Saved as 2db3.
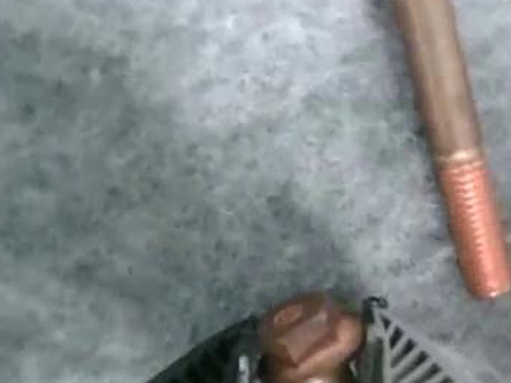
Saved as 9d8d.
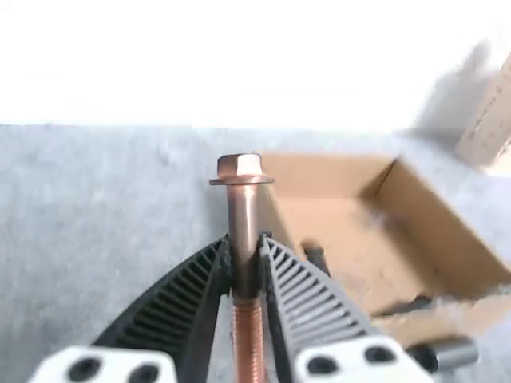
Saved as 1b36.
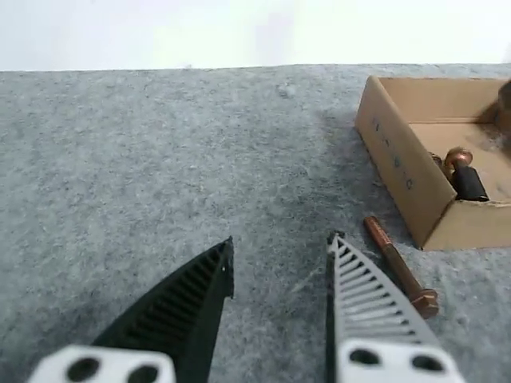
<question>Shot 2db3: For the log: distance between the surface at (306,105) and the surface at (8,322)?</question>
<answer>2.6 inches</answer>
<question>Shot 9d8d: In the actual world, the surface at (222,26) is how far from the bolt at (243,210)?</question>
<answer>12.6 inches</answer>
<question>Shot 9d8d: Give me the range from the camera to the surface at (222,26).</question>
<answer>15.0 inches</answer>
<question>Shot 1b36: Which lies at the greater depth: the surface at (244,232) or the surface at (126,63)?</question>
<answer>the surface at (126,63)</answer>
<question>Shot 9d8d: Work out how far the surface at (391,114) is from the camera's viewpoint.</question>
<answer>21.4 inches</answer>
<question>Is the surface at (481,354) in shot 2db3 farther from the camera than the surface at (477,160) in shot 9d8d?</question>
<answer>no</answer>
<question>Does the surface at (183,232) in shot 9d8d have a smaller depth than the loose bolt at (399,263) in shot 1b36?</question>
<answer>no</answer>
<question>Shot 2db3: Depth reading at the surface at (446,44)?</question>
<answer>4.8 inches</answer>
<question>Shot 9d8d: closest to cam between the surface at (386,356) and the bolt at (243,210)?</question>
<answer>the surface at (386,356)</answer>
